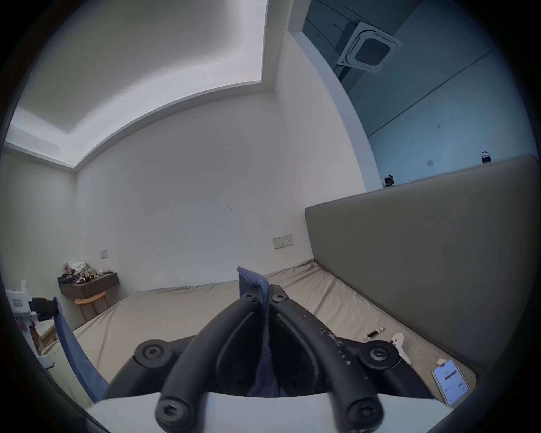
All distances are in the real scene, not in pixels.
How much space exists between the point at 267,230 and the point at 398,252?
1109 millimetres

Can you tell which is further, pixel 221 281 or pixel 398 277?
pixel 221 281

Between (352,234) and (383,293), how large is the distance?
29.8cm

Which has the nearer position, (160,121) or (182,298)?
(182,298)

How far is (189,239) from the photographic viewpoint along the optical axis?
1.355m

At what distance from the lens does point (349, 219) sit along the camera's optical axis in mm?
681

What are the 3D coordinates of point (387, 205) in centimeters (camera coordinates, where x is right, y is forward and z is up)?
(38.0, 43.0, 3.9)

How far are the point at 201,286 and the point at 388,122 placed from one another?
646.5 centimetres

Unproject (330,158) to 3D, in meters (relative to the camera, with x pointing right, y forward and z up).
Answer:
(0.347, 0.845, 0.339)

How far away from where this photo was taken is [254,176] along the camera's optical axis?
4.656 ft

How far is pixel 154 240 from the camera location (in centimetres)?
131.7

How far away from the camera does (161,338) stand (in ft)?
1.812

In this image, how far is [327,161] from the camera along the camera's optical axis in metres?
0.893

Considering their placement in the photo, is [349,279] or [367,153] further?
[349,279]

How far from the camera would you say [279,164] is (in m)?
1.441

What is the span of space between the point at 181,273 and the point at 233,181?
3.358 feet

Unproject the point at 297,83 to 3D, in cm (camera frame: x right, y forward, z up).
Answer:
(19.9, 89.9, 98.1)

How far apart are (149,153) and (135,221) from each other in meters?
0.744

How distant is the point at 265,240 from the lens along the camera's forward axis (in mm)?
1417

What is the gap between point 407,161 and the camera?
3.595 metres

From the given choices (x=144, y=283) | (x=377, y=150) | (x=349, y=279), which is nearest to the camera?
(x=349, y=279)

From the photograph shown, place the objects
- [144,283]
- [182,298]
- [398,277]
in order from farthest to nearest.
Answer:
[144,283], [182,298], [398,277]

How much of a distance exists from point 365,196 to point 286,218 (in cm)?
92.4
